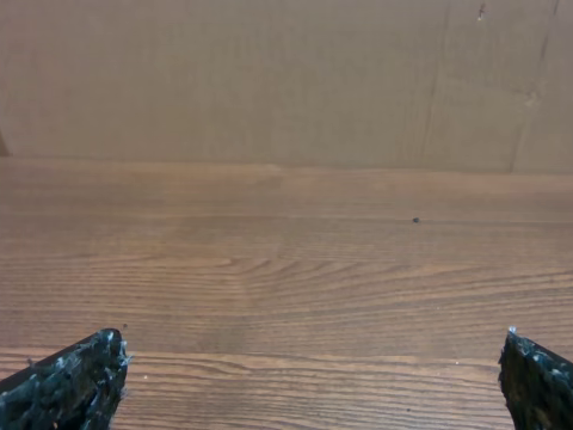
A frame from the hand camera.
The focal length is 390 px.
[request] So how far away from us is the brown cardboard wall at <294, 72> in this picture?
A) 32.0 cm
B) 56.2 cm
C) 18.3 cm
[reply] B) 56.2 cm
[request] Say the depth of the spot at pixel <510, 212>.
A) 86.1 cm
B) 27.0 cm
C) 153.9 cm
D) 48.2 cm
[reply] D) 48.2 cm
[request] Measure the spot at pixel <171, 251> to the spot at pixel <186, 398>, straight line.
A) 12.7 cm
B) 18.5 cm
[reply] B) 18.5 cm
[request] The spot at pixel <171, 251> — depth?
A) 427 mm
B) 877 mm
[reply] A) 427 mm
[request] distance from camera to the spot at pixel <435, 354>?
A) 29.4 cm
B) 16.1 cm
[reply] A) 29.4 cm
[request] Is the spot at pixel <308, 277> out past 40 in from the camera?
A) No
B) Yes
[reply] A) No
